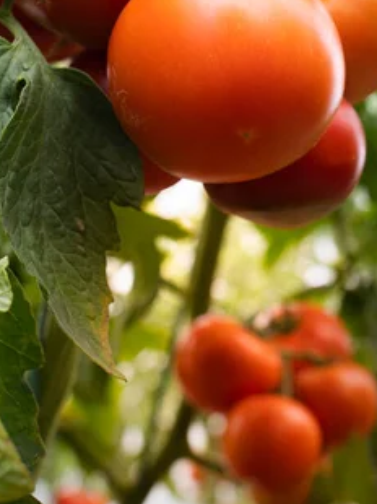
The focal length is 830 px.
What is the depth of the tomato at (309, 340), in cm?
84.0
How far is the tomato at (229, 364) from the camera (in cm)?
74.9
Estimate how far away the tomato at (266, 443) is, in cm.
71.1
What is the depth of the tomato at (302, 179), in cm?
37.7
